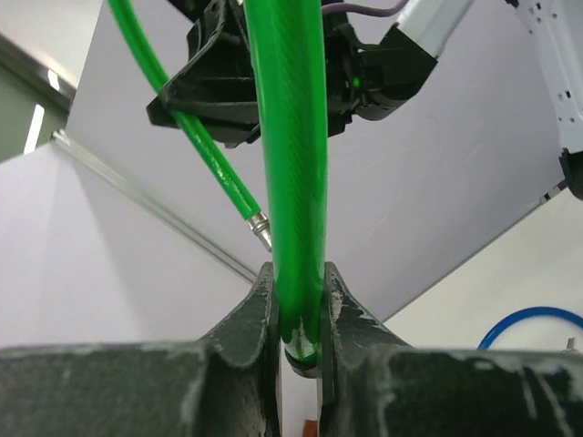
Query: Say whether point (414, 30) sits closer to the lens than point (417, 292) does. Answer yes or no.
Result: Yes
Query: What depth would a depth sensor at the camera report for point (33, 29)?
Result: 142.3 cm
Query: Tell me how far into the scene point (529, 128) sits, measured from the camera.
Result: 72.0 cm
Query: What distance separates point (414, 309) from the camera?
Result: 84.9 cm
Query: Check if point (286, 124) is closer to camera than point (435, 77). Answer yes or no.
Result: Yes
Query: What's the length of the vector from point (33, 29) to point (529, 128)?
Result: 161.5 cm
Query: Point (435, 77) and point (414, 30): distance?
Result: 38.7 cm
